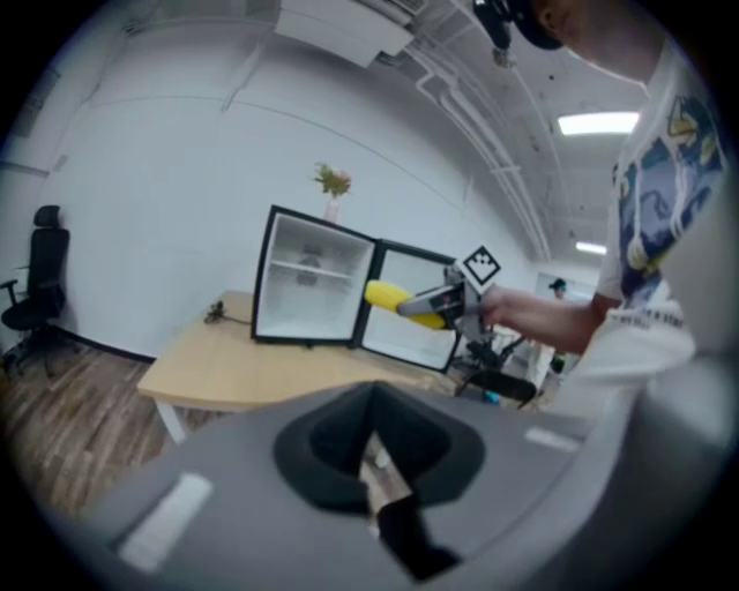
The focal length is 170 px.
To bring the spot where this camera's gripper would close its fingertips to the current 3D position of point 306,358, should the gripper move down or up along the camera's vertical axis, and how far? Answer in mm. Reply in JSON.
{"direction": "down", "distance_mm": 174}

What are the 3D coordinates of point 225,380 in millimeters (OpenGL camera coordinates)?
(-382, -225, -355)

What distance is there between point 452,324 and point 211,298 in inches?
56.29

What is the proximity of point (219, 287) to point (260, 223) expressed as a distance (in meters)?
0.532

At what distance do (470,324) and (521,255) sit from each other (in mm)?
4762

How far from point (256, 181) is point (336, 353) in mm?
1236

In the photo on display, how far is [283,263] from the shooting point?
585mm

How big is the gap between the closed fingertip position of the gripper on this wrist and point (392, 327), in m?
0.572

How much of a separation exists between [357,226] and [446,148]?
164.4cm

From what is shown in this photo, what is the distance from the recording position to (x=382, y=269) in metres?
0.658

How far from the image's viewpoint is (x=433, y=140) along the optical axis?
1.553 meters

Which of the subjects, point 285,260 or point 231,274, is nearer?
point 285,260

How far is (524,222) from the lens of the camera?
8.134 feet

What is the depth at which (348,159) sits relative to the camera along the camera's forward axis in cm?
120.6

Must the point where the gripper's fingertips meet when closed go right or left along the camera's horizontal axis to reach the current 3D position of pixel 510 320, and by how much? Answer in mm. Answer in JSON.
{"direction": "right", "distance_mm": 237}

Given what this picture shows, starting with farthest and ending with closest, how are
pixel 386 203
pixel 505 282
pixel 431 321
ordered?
pixel 505 282 → pixel 386 203 → pixel 431 321

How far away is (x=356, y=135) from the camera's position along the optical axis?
1.176 meters

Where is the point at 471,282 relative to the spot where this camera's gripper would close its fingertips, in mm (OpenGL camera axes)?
(148, 74, -137)

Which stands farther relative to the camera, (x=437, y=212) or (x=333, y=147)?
(x=437, y=212)

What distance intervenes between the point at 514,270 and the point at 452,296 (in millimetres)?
4343

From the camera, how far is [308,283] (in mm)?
797

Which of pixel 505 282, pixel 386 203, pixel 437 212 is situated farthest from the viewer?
pixel 505 282

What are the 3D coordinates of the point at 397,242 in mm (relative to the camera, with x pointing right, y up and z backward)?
(102, 196, -634)

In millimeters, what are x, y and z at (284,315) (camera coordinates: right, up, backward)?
(-402, -96, -765)

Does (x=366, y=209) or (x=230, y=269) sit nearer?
(x=230, y=269)

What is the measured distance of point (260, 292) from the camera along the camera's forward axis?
0.520 meters

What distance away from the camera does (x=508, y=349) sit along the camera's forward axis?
2.120m
